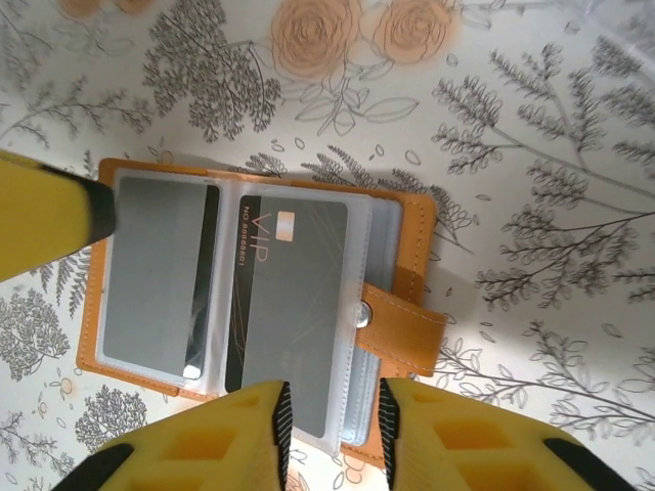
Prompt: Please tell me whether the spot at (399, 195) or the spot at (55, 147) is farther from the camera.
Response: the spot at (55, 147)

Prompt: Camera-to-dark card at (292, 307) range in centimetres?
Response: approximately 16 cm

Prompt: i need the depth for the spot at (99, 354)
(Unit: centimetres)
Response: approximately 19 cm

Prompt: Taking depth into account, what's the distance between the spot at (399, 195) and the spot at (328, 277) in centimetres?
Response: approximately 4 cm

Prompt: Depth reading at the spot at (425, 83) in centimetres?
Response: approximately 15 cm

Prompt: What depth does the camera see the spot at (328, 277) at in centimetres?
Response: approximately 15 cm

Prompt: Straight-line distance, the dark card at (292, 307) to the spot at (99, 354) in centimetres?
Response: approximately 11 cm

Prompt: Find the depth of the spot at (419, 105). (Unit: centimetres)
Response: approximately 15 cm

